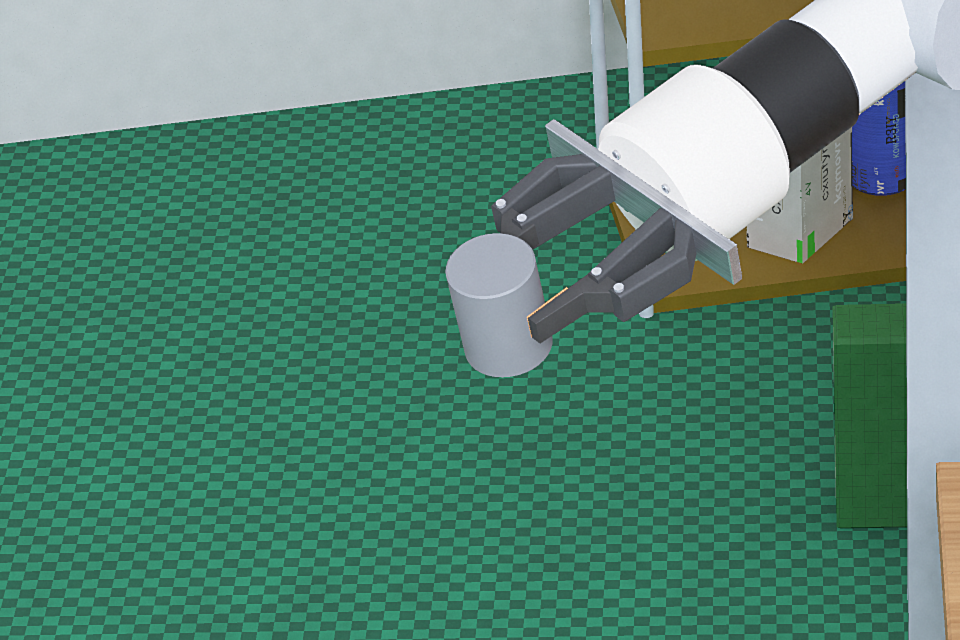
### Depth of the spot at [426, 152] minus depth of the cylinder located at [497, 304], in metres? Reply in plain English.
About 2.55 m further away.

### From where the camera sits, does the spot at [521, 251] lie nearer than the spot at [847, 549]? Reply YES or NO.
YES

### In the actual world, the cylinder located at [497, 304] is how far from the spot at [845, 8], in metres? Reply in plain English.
Roughly 0.23 m.

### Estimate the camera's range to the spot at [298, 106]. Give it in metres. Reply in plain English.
4.48 m.

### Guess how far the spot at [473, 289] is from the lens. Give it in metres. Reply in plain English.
About 1.84 m.

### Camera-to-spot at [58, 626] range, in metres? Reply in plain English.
It's 3.70 m away.

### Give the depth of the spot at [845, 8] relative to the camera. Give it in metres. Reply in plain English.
Looks like 1.93 m.

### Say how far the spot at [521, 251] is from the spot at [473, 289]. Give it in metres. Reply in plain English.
Approximately 0.03 m.

